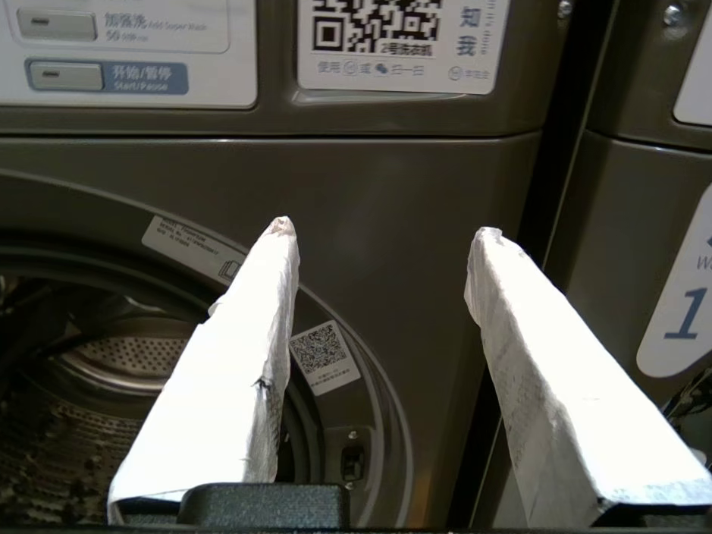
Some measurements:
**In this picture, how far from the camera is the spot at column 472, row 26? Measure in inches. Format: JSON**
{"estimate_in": 8.7}

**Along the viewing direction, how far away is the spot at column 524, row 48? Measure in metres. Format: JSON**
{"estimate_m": 0.238}

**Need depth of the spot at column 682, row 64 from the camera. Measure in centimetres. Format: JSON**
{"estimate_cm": 24.4}

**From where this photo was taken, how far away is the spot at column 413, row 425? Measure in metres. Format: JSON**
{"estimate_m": 0.341}

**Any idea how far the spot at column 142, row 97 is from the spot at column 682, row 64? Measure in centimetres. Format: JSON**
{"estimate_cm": 25.2}

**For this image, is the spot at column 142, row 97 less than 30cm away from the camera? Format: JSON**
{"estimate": true}

